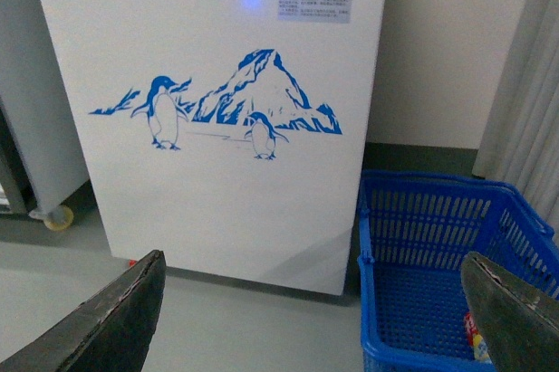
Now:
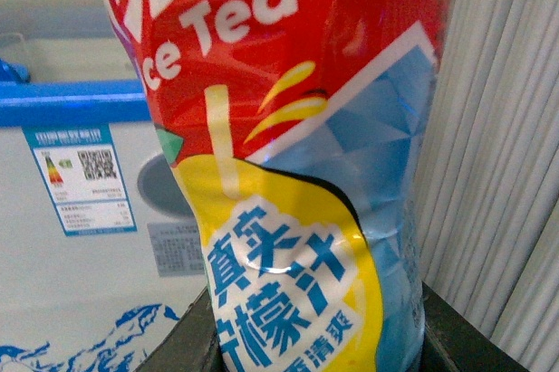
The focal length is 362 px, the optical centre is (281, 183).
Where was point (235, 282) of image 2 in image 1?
moved
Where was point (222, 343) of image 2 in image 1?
moved
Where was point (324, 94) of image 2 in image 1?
out of view
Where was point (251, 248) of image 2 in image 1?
moved
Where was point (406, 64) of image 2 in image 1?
out of view
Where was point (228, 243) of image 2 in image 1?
moved
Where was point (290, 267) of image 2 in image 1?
out of view
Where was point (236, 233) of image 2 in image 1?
moved
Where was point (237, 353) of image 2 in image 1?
moved
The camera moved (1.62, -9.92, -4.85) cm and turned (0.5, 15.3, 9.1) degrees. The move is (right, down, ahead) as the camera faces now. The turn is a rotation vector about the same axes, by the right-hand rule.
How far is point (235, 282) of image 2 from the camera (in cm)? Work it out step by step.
Match in image 1: it moved, so can't triangulate
Depth by eye ≈ 6.5 cm
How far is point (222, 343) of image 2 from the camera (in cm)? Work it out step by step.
Match in image 1: it moved, so can't triangulate
Depth by eye ≈ 7.0 cm
